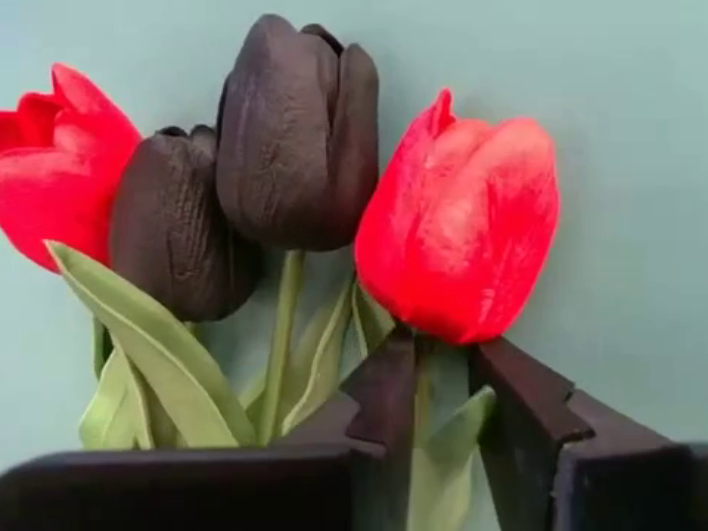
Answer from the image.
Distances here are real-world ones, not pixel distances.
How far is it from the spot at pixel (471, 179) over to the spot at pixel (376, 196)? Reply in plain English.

Straight-line distance, the spot at pixel (471, 179) to the spot at pixel (376, 196): 1.9 cm.

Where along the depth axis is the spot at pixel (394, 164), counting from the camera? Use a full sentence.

From the viewpoint of this photo, the spot at pixel (394, 164) is 8.9 cm away.

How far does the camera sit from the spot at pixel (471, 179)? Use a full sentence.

As far as I can tell, the spot at pixel (471, 179) is 8.1 cm from the camera.

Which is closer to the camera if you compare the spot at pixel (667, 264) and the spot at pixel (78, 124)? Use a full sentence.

Comparing how far the spot at pixel (667, 264) and the spot at pixel (78, 124) are from the camera, the nearer is the spot at pixel (667, 264).

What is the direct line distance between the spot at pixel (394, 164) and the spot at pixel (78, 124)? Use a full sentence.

The spot at pixel (394, 164) and the spot at pixel (78, 124) sit about 6.9 cm from each other.

